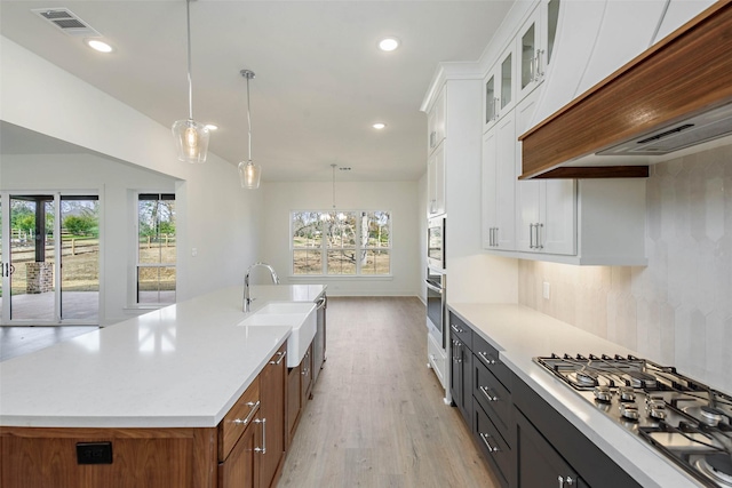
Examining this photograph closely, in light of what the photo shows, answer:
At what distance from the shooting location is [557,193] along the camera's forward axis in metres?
1.81

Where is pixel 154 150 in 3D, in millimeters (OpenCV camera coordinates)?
(-2644, -1175, 4258)

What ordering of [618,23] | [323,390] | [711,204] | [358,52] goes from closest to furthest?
1. [618,23]
2. [711,204]
3. [358,52]
4. [323,390]

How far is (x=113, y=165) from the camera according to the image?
18.7 ft

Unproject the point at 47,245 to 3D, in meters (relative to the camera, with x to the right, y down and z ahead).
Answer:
(-5.42, 0.02, 5.78)

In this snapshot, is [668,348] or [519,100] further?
[519,100]

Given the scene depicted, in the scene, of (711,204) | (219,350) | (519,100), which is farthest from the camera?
(519,100)

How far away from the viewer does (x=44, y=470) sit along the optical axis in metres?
1.11

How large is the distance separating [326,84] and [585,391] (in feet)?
9.94

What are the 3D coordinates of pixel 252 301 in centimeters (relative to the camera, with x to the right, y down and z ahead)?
(-99, 50, 294)

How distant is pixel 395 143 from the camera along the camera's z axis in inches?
203

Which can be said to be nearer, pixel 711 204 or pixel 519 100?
pixel 711 204

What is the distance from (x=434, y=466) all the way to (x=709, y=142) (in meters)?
2.20

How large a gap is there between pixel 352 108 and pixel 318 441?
3.21m

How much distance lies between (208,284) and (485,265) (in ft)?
14.9

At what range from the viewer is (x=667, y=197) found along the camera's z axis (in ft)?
4.99

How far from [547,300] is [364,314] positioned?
173 inches

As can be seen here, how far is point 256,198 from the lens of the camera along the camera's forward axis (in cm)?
808

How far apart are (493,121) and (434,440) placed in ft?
8.01

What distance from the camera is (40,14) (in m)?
2.22

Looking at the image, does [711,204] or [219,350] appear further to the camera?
[219,350]

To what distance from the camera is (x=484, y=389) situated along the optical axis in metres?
2.07

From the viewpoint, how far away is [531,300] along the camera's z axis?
271 cm
